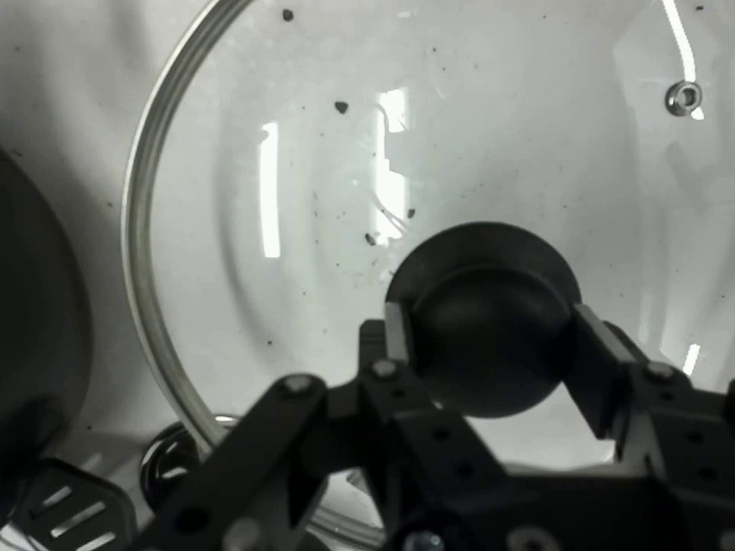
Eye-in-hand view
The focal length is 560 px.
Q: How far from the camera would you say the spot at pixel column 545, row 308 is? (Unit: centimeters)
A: Roughly 15.1cm
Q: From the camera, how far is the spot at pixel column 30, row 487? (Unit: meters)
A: Roughly 0.287m
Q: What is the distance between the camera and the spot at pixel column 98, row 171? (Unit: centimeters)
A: Roughly 26.5cm
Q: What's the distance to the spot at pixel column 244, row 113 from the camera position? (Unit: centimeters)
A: Roughly 25.1cm
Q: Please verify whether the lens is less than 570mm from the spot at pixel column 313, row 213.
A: Yes
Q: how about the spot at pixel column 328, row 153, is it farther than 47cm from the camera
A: No
